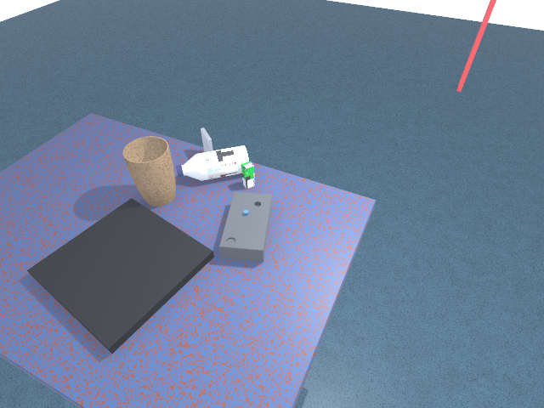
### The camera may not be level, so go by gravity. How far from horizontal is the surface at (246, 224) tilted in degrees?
about 0 deg

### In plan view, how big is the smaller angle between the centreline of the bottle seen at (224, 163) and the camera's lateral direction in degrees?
about 16 deg

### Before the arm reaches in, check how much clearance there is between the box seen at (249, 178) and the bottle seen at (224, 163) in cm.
about 1.6 centimeters

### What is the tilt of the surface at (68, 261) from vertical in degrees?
about 90 deg

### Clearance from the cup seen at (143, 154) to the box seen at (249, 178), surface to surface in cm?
about 15.1 centimeters

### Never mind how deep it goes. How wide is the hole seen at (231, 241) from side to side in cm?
about 1.9 centimeters

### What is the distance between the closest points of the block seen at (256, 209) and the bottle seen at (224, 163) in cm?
about 8.0 centimeters

